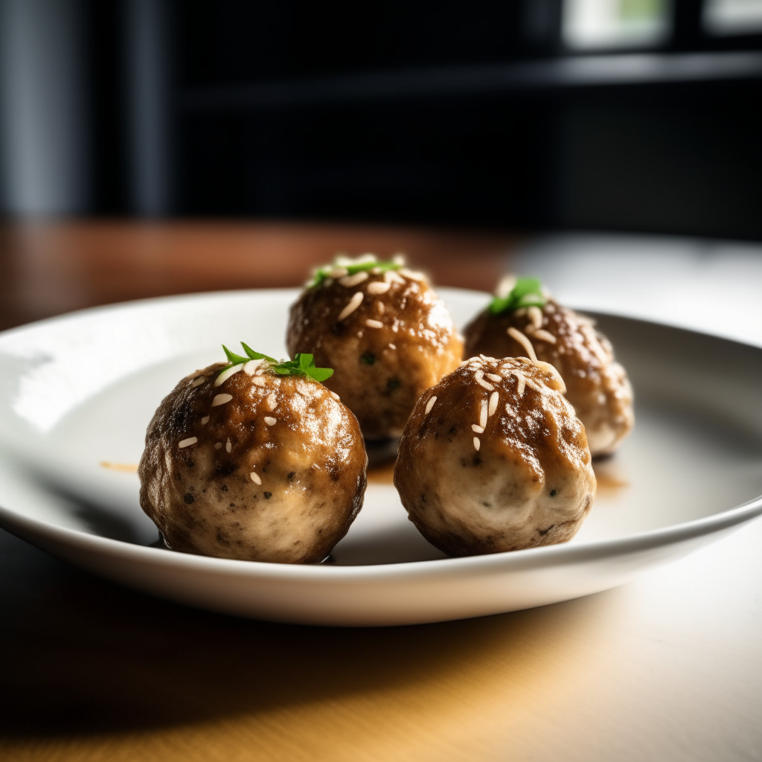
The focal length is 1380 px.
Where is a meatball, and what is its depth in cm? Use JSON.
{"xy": [252, 465], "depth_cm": 26.4}
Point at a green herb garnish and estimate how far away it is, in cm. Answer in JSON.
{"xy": [282, 365], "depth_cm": 28.3}
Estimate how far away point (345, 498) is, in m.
0.276
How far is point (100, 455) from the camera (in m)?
0.334
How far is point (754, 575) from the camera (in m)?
0.280
